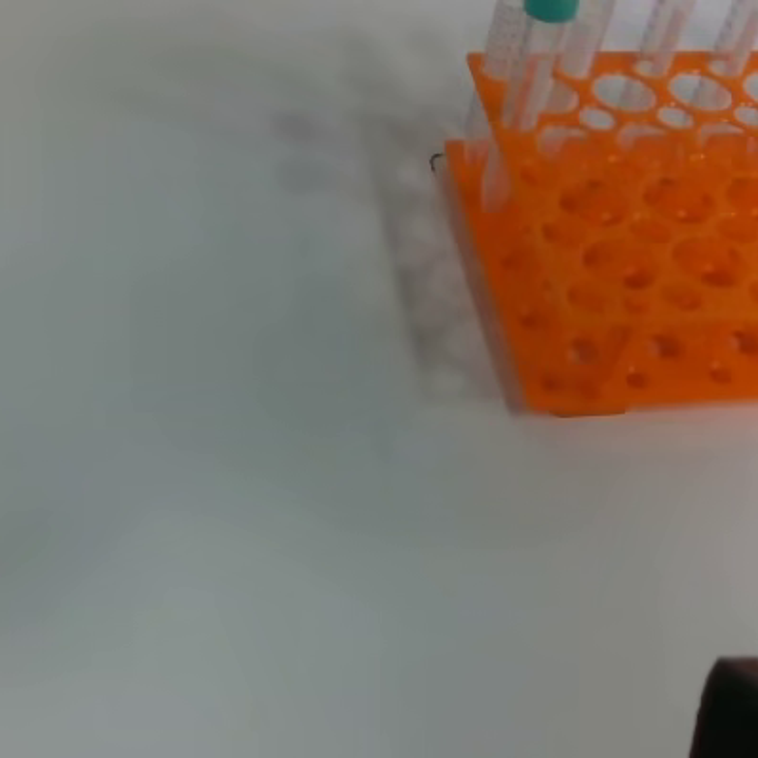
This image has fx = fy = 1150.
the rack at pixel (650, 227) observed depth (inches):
19.5
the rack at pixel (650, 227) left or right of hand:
right
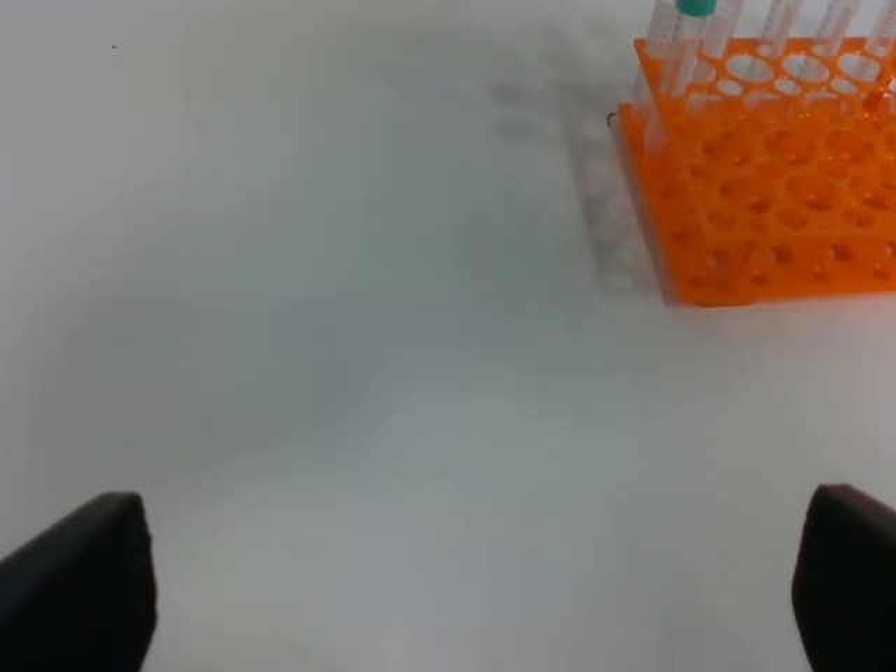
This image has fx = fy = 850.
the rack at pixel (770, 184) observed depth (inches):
19.0
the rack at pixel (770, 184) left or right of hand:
right
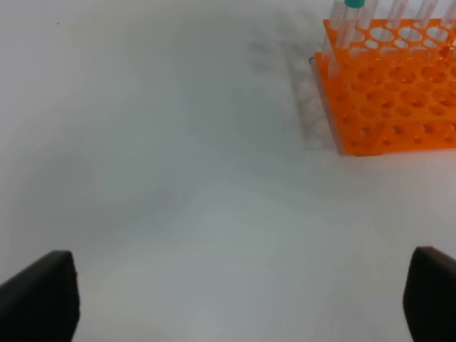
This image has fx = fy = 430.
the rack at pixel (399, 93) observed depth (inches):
19.2
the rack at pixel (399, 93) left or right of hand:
right
